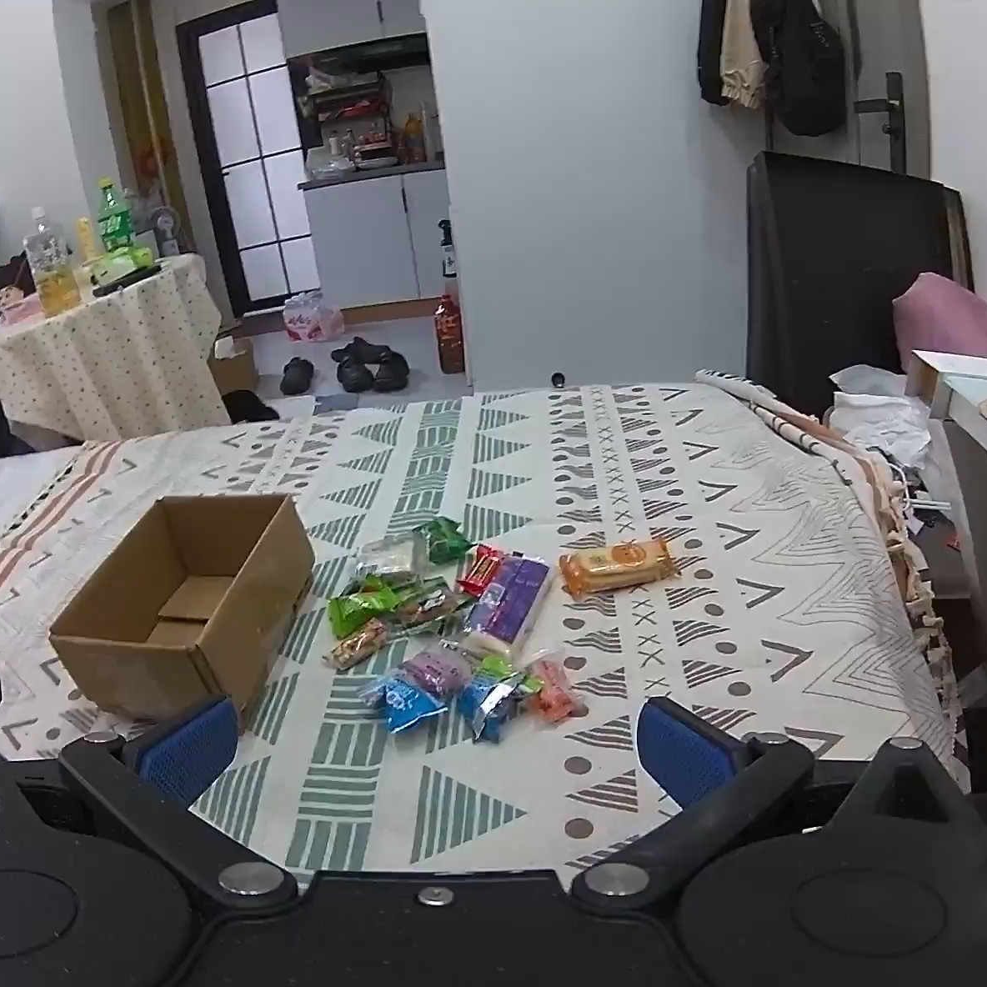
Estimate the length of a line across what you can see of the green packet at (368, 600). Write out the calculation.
Real size ≈ 5.9 cm
Edge pixels: (330, 623), (390, 587)
Size in pixels = √((390 - 330)² + (623 - 587)²) = 70 px
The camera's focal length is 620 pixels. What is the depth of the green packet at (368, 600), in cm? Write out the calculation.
Depth = focal length · real size / size in pixels = 620 · 5.9 / 70 = 52.3 cm
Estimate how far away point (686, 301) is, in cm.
158.6
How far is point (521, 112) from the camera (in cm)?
134.6
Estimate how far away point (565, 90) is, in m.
1.28
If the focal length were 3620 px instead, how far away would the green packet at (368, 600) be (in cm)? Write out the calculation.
Depth = focal length · real size / size in pixels = 3620 · 5.9 / 70 = 305.1 cm
